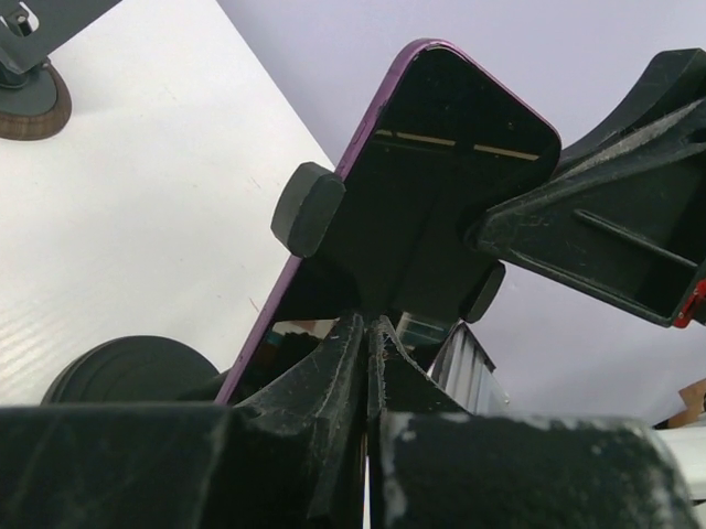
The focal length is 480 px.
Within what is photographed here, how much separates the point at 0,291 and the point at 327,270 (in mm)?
208

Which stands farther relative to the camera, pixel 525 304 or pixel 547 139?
pixel 525 304

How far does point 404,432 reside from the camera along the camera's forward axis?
0.033 meters

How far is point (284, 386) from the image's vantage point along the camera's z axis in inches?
3.49

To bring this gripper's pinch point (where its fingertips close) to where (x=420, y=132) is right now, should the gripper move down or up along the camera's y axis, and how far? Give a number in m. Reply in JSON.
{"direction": "up", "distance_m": 0.057}

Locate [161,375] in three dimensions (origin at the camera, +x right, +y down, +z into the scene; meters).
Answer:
(-0.113, 0.066, 0.292)

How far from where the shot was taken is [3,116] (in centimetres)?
30.0

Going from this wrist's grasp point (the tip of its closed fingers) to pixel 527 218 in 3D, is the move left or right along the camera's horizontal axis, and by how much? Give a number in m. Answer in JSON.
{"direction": "right", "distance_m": 0.052}

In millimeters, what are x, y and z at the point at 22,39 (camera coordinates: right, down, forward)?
(-178, -122, 270)

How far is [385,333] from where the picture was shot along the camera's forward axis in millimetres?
121

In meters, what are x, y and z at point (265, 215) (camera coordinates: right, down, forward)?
(-0.084, -0.048, 0.474)

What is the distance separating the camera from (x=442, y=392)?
0.278ft

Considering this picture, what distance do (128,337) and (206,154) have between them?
0.216 meters

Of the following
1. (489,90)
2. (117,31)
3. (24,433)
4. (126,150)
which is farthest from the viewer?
(117,31)

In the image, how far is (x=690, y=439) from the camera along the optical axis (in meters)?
0.385

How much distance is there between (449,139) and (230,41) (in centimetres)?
53.3

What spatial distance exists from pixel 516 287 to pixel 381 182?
0.597m

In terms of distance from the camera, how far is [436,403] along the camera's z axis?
0.079 m

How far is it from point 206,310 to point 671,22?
57.4cm

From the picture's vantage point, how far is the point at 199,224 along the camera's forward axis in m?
0.397

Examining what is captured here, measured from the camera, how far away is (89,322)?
287 millimetres

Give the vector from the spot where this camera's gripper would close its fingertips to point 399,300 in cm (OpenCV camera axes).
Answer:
(1.1, -0.6, 1.3)

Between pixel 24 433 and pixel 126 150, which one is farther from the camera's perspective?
pixel 126 150

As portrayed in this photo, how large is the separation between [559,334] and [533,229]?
0.608 metres

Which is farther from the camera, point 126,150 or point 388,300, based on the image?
point 126,150

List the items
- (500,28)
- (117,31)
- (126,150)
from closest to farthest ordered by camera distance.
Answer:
(126,150) < (117,31) < (500,28)

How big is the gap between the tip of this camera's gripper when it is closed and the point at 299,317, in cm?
2.2
